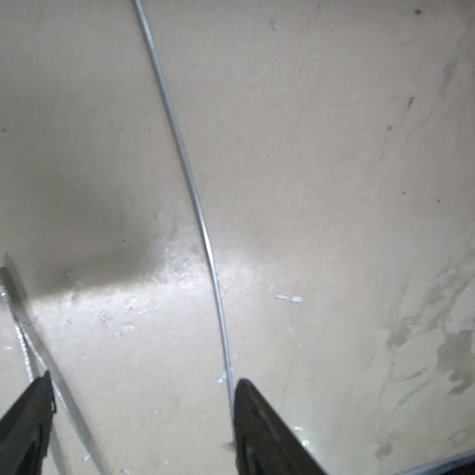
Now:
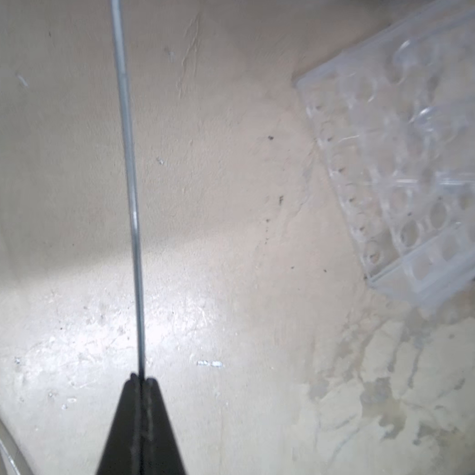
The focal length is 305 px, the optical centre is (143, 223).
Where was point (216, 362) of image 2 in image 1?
[297, 298]
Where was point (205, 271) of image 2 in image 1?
[304, 185]
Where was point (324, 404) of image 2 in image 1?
[400, 353]
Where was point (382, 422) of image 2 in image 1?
[453, 376]
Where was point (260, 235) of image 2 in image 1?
[377, 146]
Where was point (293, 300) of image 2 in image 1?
[395, 233]
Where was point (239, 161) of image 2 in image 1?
[373, 39]
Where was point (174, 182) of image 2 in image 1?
[287, 58]
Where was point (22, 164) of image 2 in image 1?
[92, 1]
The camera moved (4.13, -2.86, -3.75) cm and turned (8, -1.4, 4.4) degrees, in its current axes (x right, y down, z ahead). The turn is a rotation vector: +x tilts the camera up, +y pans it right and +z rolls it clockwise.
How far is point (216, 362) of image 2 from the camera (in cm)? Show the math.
Same point in image 1: (297, 298)
Lens distortion: small, but non-square pixels can throw off triangulation
Depth ≈ 18.6 cm
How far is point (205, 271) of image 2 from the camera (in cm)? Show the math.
Same point in image 1: (304, 185)
Lens distortion: small
Without the rotation = (304, 185) rotated by (-8, 1.4, -4.4) degrees = (310, 215)
Shift in x = 310 − 205 = 105 px
Pixels from centre = 310 − 143 = 167 px
Depth = (focal length × move right − pixels from centre × move ahead) ÷ shift = (305 × 4.13 − 167 × (-3.75)) ÷ 105 = (1259.65 − (-626.25)) ÷ 105 = 1885.9 ÷ 105 = 18.0 cm
